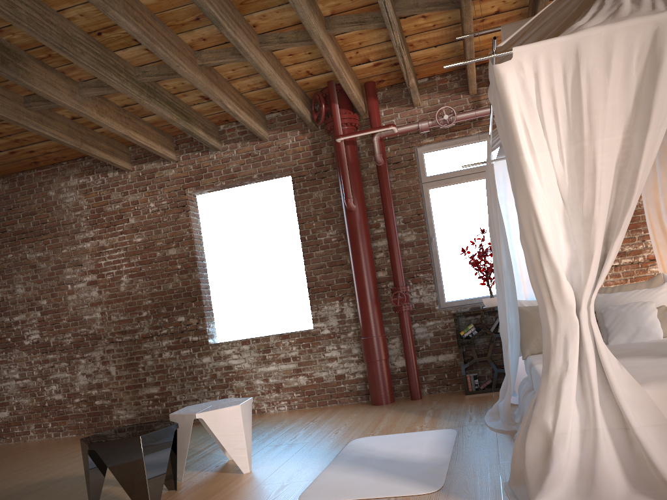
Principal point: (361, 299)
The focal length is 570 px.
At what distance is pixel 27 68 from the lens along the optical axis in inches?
182

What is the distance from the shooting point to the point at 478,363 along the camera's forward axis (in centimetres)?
610

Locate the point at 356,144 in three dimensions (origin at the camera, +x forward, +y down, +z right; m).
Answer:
(6.13, -1.66, -0.07)

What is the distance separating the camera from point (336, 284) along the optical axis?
641 centimetres

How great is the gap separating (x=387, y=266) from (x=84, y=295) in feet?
12.4

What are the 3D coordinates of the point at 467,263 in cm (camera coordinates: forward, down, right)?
(619, -38, 113)

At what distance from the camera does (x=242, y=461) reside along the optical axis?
13.4ft

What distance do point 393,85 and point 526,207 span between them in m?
4.12

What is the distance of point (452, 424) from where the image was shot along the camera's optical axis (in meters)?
4.64

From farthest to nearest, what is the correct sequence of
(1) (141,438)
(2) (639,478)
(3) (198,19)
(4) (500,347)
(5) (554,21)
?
(4) (500,347)
(3) (198,19)
(1) (141,438)
(5) (554,21)
(2) (639,478)

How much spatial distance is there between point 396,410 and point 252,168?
126 inches

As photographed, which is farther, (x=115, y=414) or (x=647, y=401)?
(x=115, y=414)

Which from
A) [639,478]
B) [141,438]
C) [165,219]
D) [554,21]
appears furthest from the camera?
[165,219]

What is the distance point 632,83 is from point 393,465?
2522mm

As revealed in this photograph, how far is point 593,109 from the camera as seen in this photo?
2.50m

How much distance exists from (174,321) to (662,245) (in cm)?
518

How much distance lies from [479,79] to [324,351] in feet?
11.0

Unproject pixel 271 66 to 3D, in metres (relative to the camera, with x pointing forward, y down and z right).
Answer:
(5.10, -2.07, -0.81)

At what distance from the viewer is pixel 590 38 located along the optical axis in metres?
2.50

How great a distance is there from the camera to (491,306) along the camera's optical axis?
582cm

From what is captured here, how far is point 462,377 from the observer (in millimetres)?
5835

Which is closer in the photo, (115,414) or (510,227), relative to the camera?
(510,227)
